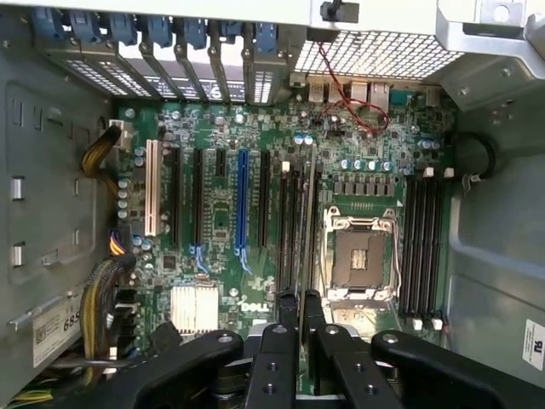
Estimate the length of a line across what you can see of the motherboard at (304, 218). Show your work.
Actual size ≈ 31.8 cm
Edge pixels: (117, 222), (446, 216)
Apparent size = sqrt((446 - 117)^2 + (222 - 216)^2) = 329 px
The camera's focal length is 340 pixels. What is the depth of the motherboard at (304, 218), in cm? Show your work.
Depth = focal length * actual size / apparent size = 340 * 31.8 / 329 = 32.9 cm
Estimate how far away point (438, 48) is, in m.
0.216
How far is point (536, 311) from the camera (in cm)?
22.9
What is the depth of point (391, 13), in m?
0.167
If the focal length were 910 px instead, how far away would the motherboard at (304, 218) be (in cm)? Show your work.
Depth = focal length * actual size / apparent size = 910 * 31.8 / 329 = 88.0 cm
